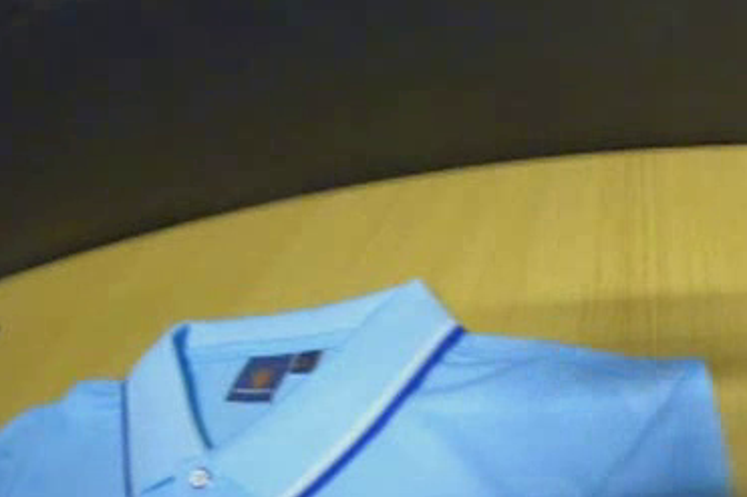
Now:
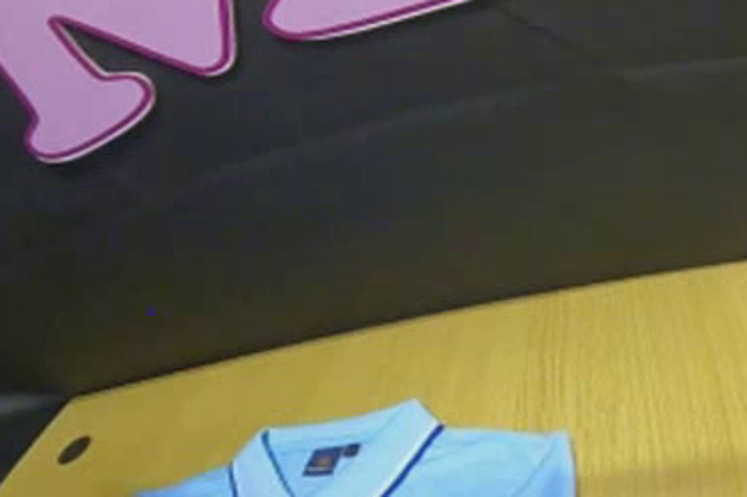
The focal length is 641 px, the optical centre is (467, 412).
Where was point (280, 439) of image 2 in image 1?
[204, 339]
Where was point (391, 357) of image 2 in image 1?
[388, 221]
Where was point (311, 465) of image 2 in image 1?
[241, 384]
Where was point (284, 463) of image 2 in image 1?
[202, 379]
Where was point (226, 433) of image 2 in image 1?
[144, 321]
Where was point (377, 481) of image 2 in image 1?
[346, 420]
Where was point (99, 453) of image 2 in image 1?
[3, 346]
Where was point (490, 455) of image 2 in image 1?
[543, 398]
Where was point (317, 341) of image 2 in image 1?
[287, 197]
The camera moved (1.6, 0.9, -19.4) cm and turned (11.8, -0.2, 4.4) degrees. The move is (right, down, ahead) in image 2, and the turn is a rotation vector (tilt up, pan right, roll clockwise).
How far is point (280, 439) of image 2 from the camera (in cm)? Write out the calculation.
Same point in image 1: (204, 339)
Lens distortion: too large to triangulate
Estimated depth ≈ 53.4 cm
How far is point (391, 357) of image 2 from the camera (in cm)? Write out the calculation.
Same point in image 1: (388, 221)
Lens distortion: too large to triangulate
Estimated depth ≈ 59.9 cm
